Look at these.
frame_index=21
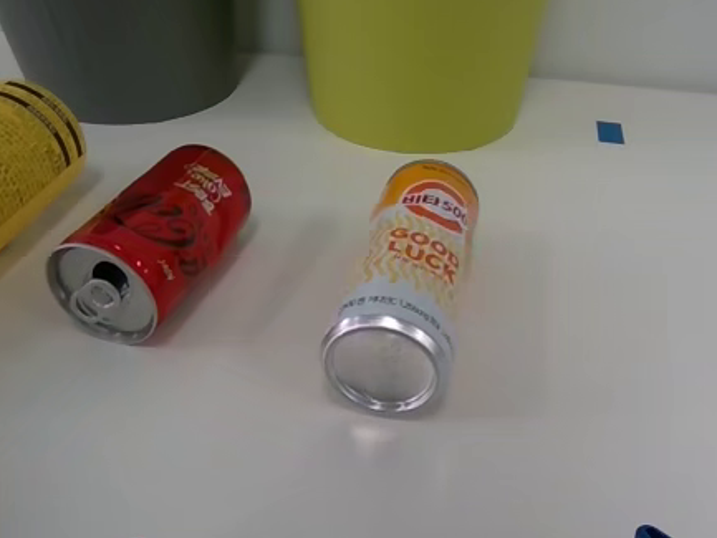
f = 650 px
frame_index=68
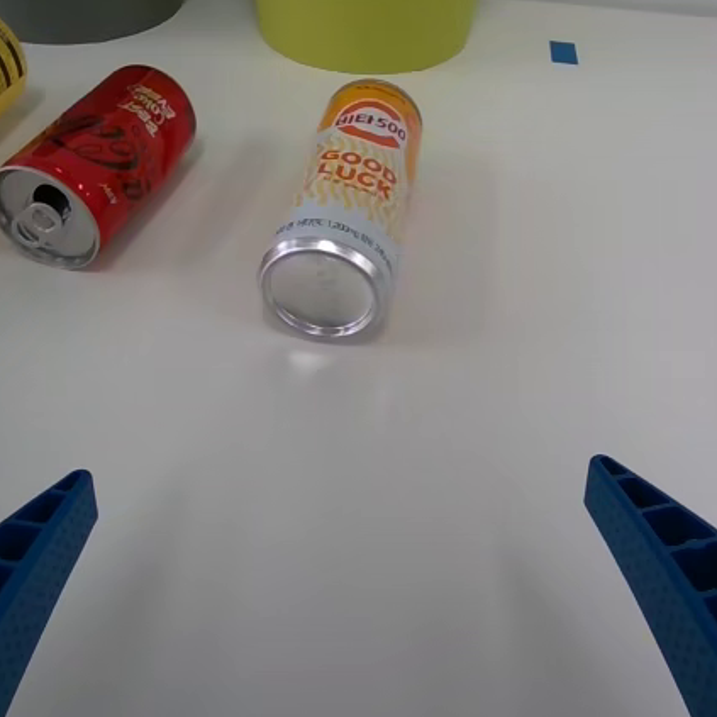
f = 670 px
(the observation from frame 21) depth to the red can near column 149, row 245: 27.8 cm.
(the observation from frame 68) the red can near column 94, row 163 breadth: 5.2 cm.
